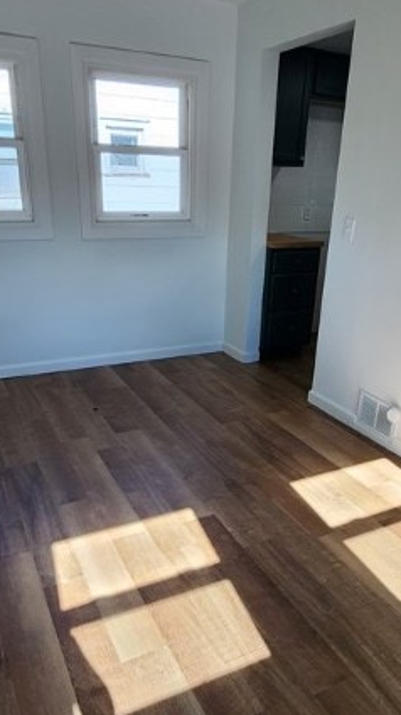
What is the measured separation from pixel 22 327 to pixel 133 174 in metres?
1.36

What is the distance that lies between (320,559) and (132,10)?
3.54 meters

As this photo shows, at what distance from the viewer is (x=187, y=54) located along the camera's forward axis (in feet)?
12.9

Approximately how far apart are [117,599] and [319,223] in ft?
14.1

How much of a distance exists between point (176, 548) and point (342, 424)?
161 centimetres

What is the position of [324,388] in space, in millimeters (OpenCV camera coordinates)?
(826, 231, 3500)

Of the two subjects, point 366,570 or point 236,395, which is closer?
point 366,570

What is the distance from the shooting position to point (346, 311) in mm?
3257

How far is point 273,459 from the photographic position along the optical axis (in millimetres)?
2833

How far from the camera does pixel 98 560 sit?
2.01 meters

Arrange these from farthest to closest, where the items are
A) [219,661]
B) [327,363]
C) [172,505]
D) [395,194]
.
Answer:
1. [327,363]
2. [395,194]
3. [172,505]
4. [219,661]

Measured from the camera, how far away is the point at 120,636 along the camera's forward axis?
1.66m

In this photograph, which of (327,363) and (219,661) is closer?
(219,661)

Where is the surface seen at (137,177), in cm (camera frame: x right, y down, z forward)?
(-45, -126, 402)

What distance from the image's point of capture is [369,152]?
2.96m

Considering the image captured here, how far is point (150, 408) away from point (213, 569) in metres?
1.58

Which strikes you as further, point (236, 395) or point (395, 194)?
point (236, 395)

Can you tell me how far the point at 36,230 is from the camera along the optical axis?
3.73 meters

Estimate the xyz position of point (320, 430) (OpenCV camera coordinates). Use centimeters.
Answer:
(74, 47, 320)

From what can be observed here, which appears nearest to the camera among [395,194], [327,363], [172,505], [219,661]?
[219,661]

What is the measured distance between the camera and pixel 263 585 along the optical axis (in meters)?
1.89

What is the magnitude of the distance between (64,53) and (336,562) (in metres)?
3.39

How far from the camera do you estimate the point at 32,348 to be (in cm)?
393
